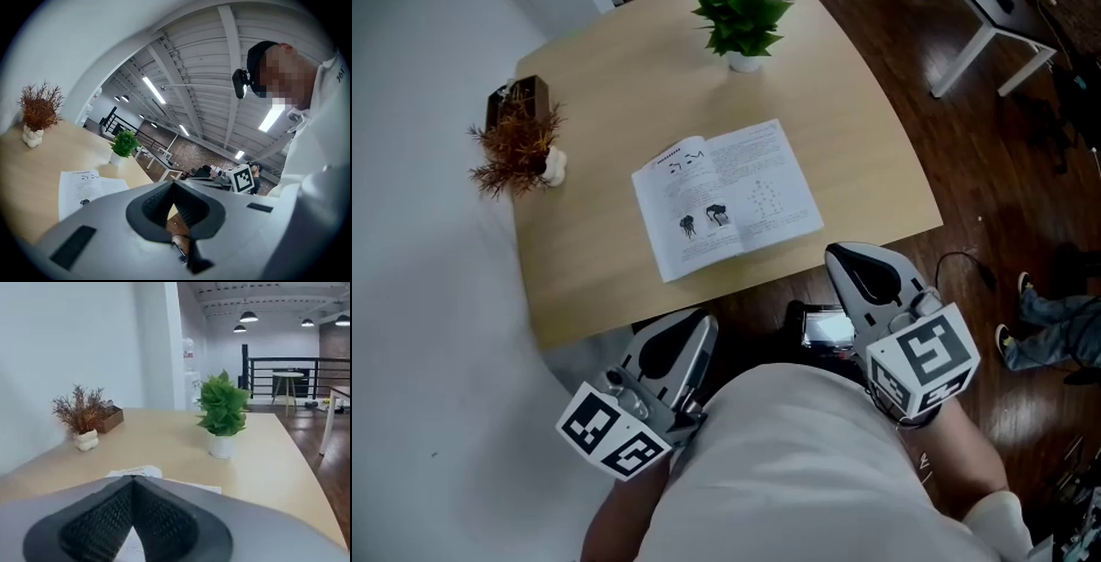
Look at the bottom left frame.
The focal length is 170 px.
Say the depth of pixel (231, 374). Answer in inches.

Pixel (231, 374) lies at roughly 202.8in from the camera.

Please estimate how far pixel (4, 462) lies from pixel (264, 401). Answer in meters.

The real-world distance between pixel (4, 462) and pixel (264, 401) is approximately 4.039m.

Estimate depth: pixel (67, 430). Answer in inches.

Pixel (67, 430) lies at roughly 30.0in from the camera.

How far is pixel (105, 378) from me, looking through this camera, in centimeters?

Pixel (105, 378) has a depth from the camera of 101.2cm.

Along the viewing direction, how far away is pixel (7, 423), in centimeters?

Looking through the camera, pixel (7, 423) is about 45.8cm away.

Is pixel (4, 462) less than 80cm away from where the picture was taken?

yes

